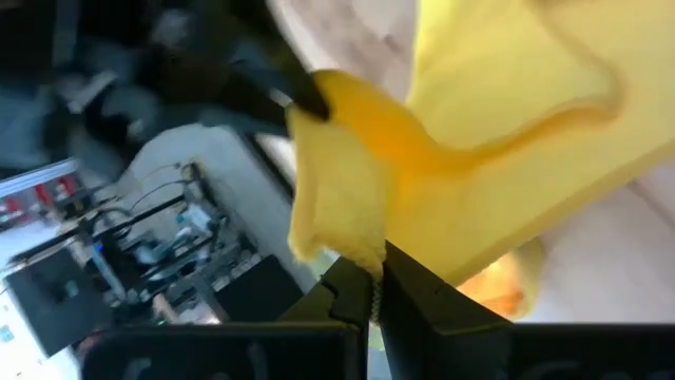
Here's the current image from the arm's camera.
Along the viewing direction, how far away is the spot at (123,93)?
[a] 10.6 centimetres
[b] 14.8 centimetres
b
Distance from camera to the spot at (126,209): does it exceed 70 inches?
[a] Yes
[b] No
a
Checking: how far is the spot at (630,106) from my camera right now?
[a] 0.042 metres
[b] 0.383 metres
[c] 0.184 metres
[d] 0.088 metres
c
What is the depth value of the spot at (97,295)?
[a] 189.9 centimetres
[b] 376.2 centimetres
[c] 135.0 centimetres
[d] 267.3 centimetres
d
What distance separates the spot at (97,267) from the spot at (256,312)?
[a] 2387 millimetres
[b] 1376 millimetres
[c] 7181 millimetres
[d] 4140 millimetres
b
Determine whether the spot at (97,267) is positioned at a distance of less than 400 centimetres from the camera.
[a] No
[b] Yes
b
